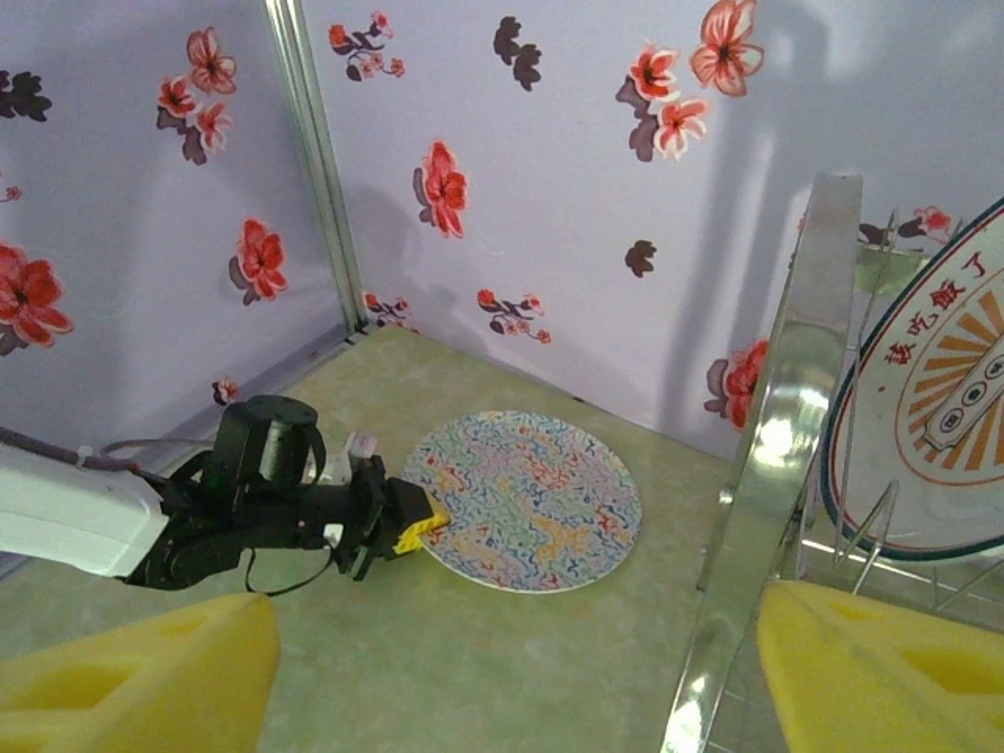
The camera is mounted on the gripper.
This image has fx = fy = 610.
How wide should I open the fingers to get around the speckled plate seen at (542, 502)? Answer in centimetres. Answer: about 21.1 cm
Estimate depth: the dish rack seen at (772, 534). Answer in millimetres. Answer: about 210 mm
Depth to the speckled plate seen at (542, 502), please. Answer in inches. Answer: about 25.4 in
